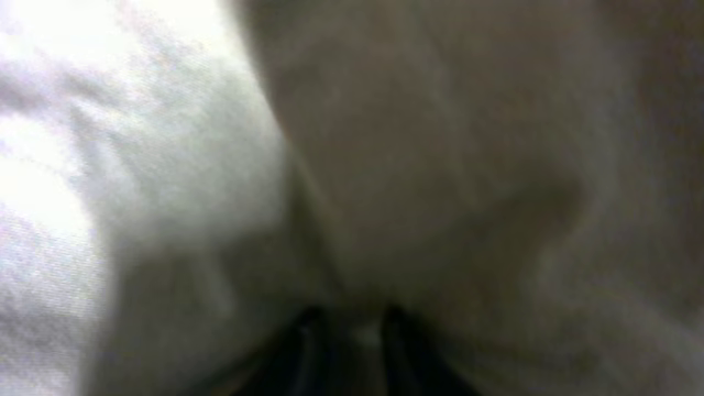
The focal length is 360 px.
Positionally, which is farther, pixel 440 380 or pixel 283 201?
pixel 283 201

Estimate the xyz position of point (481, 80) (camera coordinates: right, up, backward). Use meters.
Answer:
(0.034, 0.031, -0.094)

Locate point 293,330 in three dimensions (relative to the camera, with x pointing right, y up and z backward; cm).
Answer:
(-1.4, -2.9, -7.9)

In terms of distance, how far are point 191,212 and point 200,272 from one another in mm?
16

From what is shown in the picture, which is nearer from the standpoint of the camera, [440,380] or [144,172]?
[440,380]

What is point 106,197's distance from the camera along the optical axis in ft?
0.295

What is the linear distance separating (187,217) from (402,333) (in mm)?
61

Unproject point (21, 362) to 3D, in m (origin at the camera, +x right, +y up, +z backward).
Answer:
(-0.081, -0.040, -0.086)

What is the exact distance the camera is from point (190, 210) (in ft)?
0.304

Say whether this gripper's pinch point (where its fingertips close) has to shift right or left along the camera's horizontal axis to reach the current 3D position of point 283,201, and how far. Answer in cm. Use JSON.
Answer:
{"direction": "left", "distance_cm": 1.8}

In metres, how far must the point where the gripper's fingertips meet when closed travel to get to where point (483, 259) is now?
0.040

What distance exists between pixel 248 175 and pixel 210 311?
0.037 m

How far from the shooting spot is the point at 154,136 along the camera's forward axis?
90mm

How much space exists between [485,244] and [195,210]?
0.078 meters

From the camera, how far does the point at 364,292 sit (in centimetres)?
9.4

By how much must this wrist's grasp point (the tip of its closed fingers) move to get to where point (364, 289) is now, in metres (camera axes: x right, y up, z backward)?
(0.004, 0.010, 0.001)

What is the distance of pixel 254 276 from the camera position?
9.4 centimetres

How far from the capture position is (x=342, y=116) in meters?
0.093

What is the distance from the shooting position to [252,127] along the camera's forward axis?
0.092 metres

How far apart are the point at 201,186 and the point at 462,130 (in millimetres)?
70

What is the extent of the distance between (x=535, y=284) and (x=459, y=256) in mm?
22

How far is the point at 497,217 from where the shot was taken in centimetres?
9.7

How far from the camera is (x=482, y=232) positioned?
0.097 meters

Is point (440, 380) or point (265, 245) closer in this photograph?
point (440, 380)
